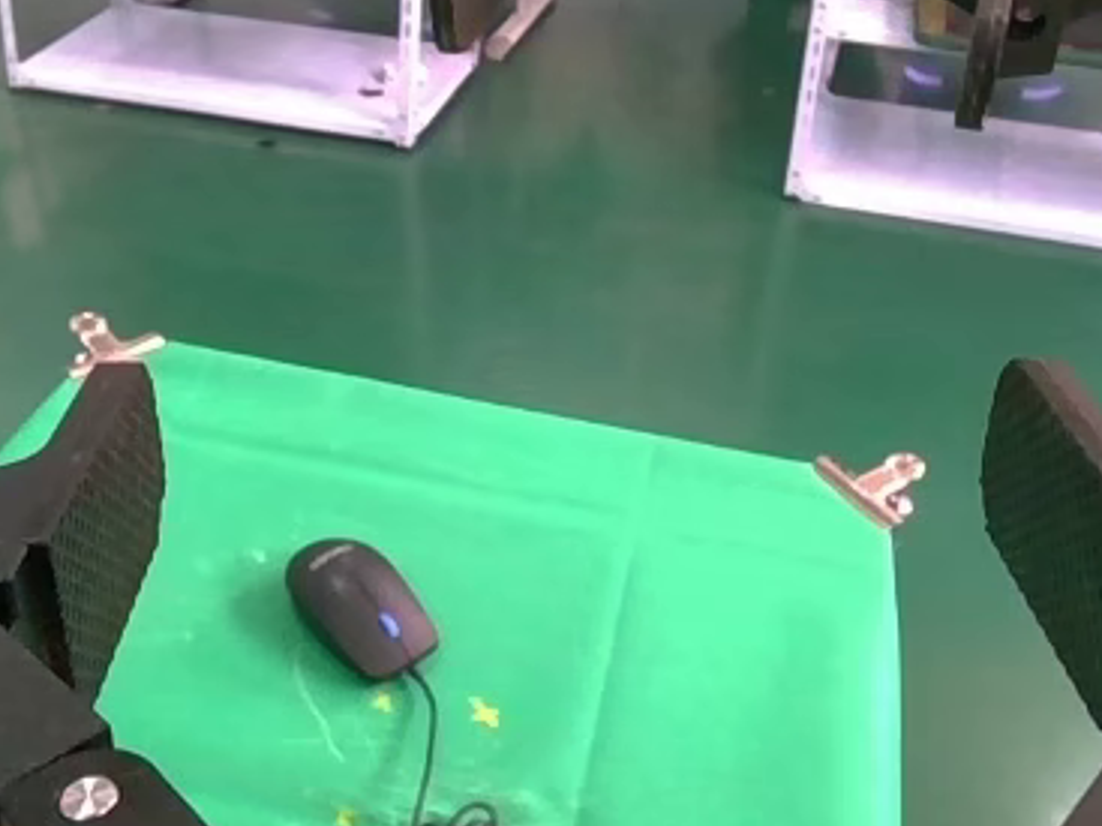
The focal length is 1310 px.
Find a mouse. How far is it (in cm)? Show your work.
Location: (361, 608)
Endpoints: (326, 640), (394, 572)
Size in the image = √((394 - 326)² + (640 - 572)²) = 96 px
True size ≈ 5.4 cm
Depth = focal length · true size / size in the image = 1310 · 5.4 / 96 = 73.7 cm
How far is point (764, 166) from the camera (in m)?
2.61
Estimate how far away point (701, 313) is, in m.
2.17
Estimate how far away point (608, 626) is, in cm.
79.7
